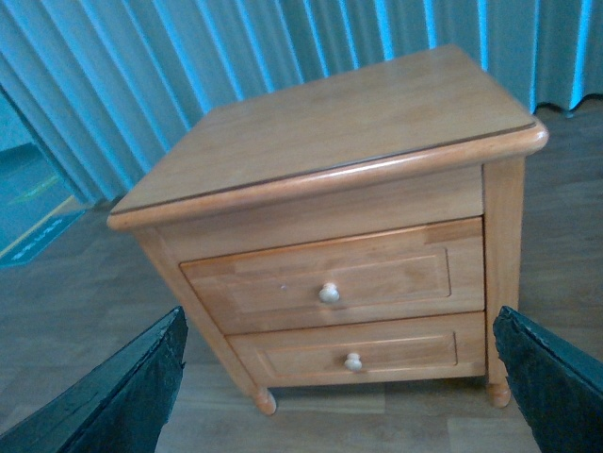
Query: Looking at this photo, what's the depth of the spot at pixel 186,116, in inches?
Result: 59.8 in
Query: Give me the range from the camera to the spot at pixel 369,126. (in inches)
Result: 16.9 in
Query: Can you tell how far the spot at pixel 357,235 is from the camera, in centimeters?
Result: 42.8 cm
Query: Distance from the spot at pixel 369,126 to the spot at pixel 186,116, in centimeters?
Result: 126.6 cm
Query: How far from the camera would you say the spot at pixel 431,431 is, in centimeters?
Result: 61.2 cm
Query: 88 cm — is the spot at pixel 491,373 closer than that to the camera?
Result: Yes
